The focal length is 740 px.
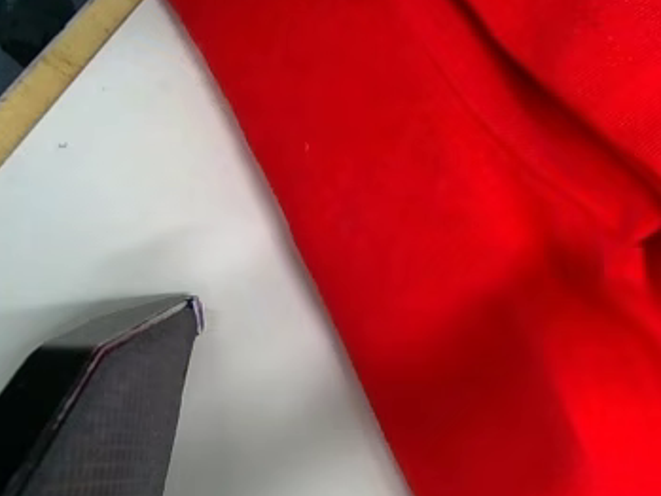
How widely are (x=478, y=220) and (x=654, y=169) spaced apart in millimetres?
30

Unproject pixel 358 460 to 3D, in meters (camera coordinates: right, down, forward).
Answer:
(0.004, 0.031, 0.108)

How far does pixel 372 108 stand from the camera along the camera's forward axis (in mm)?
108

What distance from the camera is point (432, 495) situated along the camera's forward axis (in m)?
0.110

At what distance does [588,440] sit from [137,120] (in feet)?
0.267

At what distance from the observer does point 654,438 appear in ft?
0.374

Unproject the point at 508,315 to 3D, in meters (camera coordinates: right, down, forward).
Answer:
(0.027, 0.010, 0.111)

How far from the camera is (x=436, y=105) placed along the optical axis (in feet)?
0.356

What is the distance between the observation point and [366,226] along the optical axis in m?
0.109

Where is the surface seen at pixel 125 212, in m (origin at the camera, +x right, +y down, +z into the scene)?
(-0.027, -0.005, 0.102)

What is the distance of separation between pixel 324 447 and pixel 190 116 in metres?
0.050

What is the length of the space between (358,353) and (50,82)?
56mm

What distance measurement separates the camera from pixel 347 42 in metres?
0.108

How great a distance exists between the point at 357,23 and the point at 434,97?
15 millimetres

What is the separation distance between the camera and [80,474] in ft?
0.233

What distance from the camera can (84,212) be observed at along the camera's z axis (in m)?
0.100

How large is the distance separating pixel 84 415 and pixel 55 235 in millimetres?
34

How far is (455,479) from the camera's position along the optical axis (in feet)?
0.360
